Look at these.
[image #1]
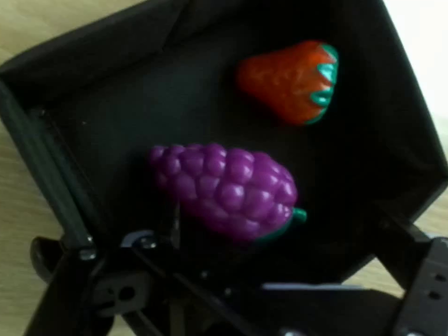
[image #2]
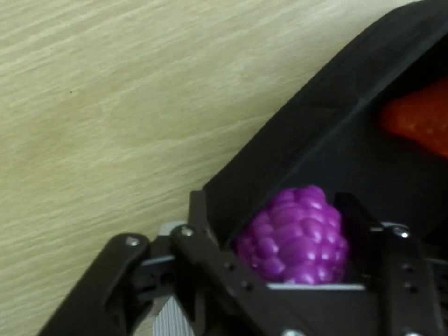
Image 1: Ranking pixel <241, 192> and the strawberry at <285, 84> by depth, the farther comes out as the strawberry at <285, 84>.
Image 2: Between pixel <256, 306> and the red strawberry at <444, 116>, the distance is 6.5 inches.
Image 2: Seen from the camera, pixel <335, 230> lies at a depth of 5.8 inches.
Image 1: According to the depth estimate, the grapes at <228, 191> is 6.2 inches from the camera.
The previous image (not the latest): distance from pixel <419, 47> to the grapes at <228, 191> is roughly 7.8 inches
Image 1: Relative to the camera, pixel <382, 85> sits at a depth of 7.7 inches.
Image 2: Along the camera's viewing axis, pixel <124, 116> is 7.3 inches out.
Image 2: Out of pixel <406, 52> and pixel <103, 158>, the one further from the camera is pixel <103, 158>.
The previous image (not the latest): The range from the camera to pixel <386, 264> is 5.7 inches.
